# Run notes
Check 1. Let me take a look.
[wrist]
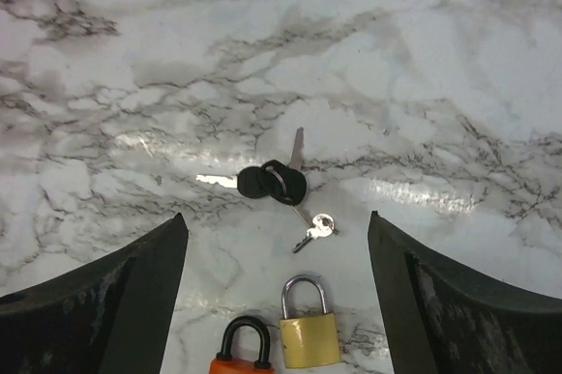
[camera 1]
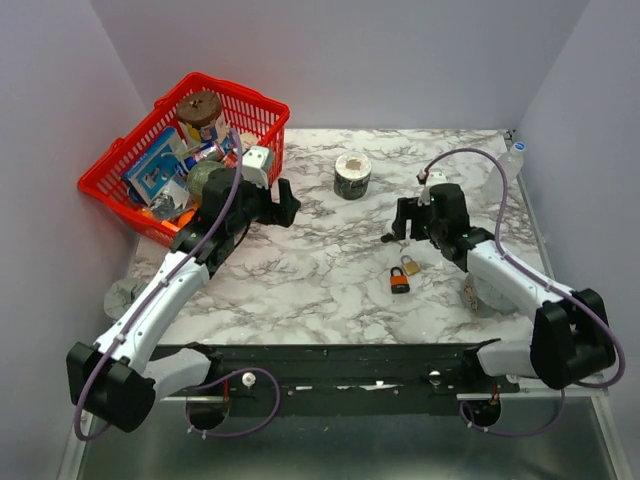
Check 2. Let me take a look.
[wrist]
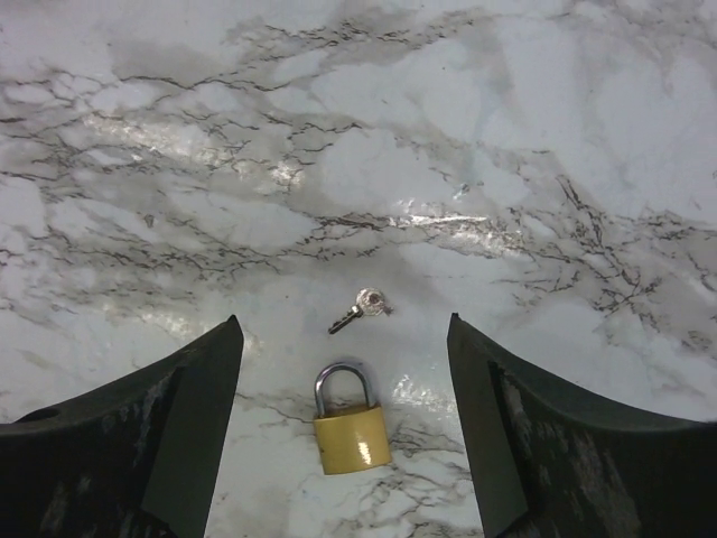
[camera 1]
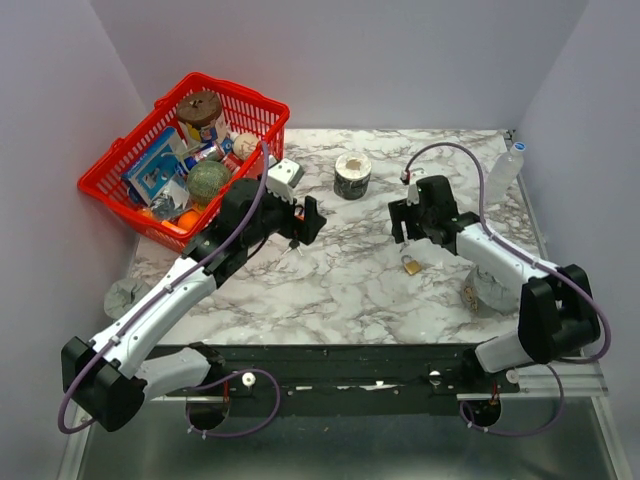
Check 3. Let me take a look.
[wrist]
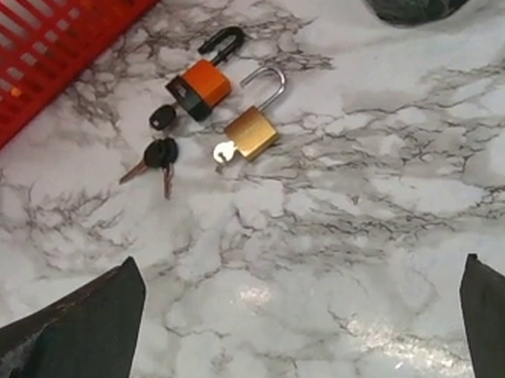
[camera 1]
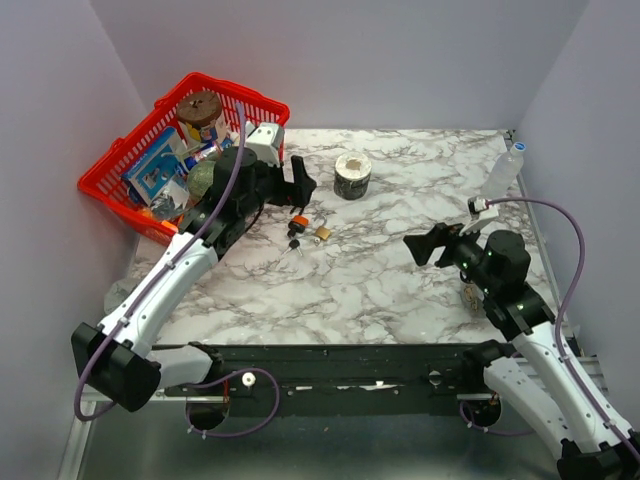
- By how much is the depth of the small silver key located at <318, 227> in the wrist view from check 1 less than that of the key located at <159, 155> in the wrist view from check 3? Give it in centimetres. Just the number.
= 22.2
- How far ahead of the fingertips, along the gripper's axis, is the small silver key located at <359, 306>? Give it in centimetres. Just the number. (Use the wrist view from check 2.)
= 5.4
